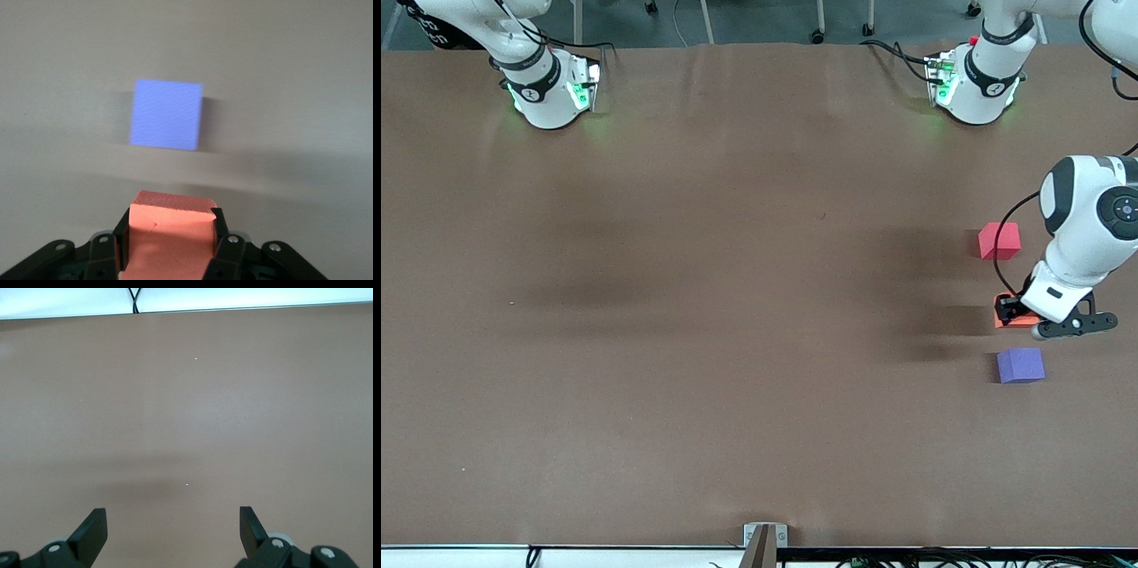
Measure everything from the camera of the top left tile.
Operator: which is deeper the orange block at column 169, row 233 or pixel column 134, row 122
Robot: Pixel column 134, row 122.
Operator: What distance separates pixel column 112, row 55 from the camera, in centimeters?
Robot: Around 26.2 cm.
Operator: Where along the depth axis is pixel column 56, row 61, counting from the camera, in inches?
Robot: Around 10.4 in.
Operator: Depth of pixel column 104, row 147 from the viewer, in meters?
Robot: Around 0.265 m.
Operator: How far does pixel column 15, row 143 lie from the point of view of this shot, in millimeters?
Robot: Around 270 mm.
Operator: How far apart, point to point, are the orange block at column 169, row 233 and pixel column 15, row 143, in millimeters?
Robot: Around 246 mm.
